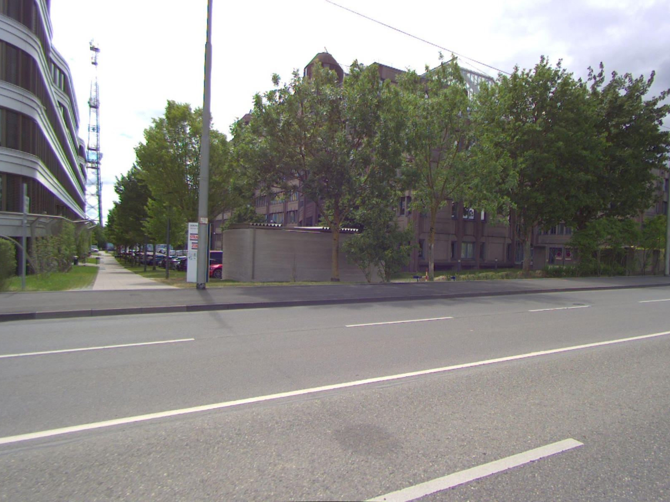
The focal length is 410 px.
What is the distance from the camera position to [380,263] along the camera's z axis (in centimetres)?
1853

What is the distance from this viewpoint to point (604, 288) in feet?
58.6

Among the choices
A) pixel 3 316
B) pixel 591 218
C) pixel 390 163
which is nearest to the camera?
pixel 3 316

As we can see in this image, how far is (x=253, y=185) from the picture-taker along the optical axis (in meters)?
17.1

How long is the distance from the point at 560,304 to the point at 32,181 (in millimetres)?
30096

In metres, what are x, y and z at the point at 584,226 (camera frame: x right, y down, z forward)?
(15.95, -1.47, 26.44)

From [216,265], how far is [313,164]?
13.6 metres

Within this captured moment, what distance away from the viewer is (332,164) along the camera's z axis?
14.7 m

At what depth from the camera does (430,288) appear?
14.8 m

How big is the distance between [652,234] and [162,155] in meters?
33.0

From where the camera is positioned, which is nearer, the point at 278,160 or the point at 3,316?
the point at 3,316

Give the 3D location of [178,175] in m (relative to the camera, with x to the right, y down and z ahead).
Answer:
(-7.16, -3.33, 18.87)

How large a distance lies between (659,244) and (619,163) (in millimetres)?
7735

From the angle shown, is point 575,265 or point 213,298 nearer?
point 213,298

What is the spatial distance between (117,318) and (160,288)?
340 cm

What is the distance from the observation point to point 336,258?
19.6 metres

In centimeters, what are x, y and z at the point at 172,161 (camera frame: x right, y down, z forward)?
(-663, -351, 1678)

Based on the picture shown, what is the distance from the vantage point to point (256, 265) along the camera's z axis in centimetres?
1761

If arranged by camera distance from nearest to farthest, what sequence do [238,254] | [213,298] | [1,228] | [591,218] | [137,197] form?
1. [213,298]
2. [238,254]
3. [1,228]
4. [591,218]
5. [137,197]

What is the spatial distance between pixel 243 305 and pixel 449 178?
12.8 metres

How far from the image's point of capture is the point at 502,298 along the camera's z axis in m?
13.6

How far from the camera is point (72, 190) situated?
202 feet

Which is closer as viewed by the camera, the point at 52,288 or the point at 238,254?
the point at 52,288
